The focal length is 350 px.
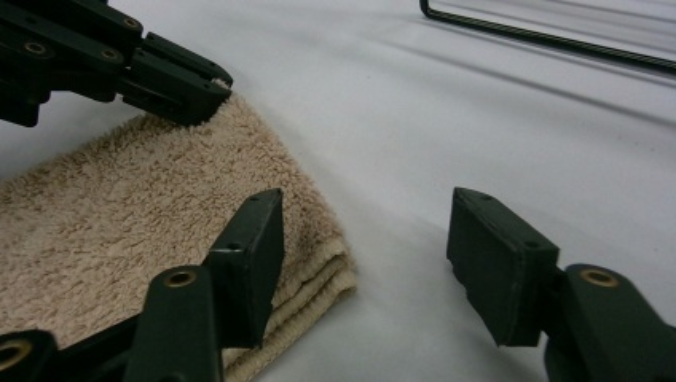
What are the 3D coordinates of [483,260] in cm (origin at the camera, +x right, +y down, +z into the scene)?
(3.3, 1.6, 7.9)

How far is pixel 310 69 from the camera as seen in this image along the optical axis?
17.9 cm

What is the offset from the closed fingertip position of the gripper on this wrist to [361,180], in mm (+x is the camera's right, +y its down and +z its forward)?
(1, -11, 26)

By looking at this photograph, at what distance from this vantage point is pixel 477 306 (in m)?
0.088

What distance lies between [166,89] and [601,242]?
17.1cm

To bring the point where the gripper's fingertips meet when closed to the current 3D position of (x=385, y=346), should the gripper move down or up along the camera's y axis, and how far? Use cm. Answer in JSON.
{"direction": "down", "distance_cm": 4.1}

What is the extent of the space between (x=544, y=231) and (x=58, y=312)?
0.490ft

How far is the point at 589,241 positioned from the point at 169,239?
13.1 centimetres

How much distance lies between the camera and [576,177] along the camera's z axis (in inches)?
4.73

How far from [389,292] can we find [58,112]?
224 mm

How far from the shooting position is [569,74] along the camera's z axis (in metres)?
0.143

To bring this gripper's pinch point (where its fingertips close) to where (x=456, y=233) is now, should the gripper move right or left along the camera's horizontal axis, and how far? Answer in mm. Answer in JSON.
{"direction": "right", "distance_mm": 23}

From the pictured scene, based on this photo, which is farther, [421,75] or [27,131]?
[27,131]

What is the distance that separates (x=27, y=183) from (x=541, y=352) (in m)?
0.199

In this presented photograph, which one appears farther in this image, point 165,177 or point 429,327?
point 165,177

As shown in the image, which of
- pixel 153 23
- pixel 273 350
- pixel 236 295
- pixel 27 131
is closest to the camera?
pixel 236 295

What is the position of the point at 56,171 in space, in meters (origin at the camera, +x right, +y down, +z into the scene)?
(-0.121, -0.008, 0.148)

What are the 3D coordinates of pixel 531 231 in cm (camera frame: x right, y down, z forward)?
(4.1, 0.9, 7.2)

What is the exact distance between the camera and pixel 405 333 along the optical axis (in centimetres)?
10.6

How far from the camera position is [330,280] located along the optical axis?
0.323 feet

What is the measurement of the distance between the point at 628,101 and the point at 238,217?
149mm

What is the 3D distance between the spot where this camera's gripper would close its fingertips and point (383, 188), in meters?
0.024

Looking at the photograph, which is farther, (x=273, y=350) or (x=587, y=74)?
(x=587, y=74)

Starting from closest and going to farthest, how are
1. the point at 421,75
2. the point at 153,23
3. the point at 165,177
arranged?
1. the point at 165,177
2. the point at 421,75
3. the point at 153,23

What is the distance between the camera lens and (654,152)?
119mm

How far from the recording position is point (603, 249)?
4.20 inches

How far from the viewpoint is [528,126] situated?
0.442ft
